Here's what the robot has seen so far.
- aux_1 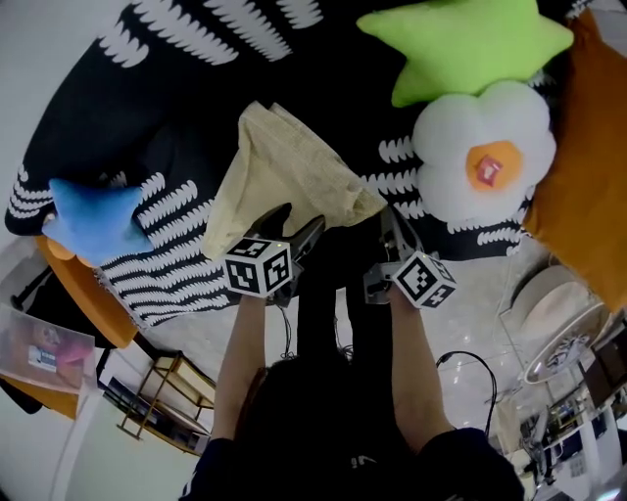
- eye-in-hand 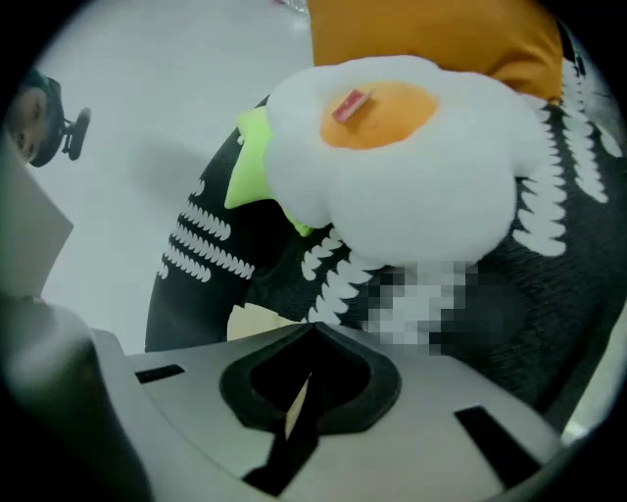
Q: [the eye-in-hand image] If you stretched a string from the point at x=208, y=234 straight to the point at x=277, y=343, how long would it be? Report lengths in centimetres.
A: 37.9 centimetres.
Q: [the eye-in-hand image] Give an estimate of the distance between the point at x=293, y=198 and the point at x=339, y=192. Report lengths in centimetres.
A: 7.1 centimetres.
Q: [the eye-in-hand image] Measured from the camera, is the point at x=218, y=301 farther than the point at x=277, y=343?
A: Yes.
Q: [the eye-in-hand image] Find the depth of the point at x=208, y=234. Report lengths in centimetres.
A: 33.2 centimetres.
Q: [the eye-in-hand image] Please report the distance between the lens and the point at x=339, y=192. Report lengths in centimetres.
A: 12.8 centimetres.
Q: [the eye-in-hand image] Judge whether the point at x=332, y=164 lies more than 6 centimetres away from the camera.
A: Yes.
